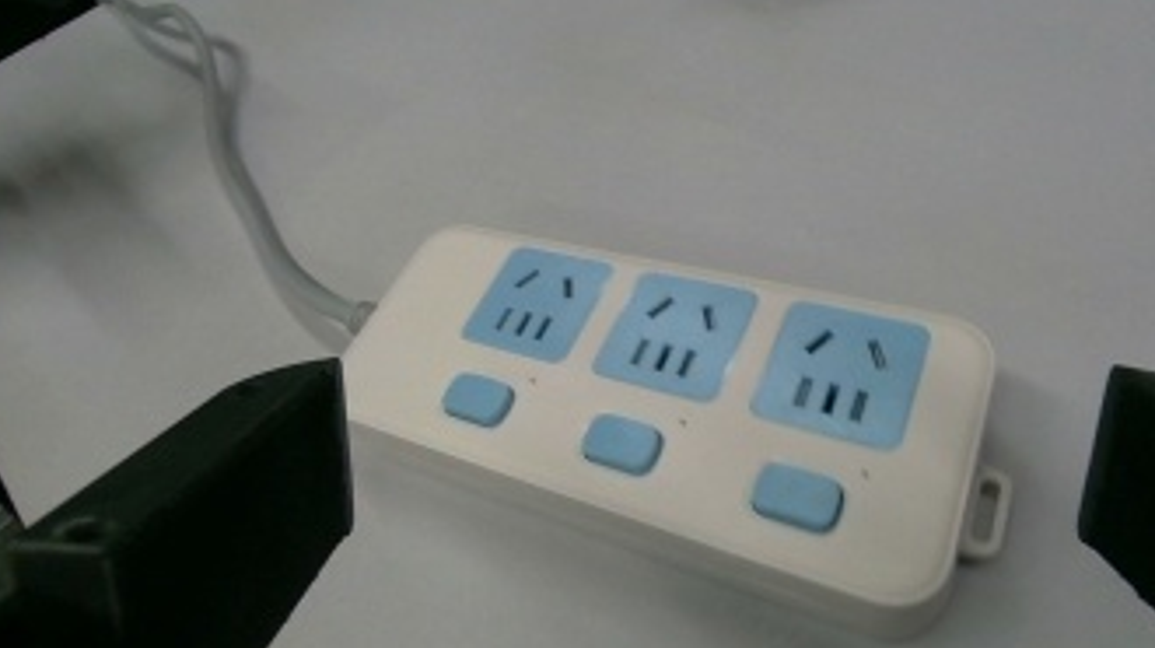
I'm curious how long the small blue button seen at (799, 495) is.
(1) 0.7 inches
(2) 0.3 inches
1

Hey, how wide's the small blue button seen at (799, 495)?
0.5 inches

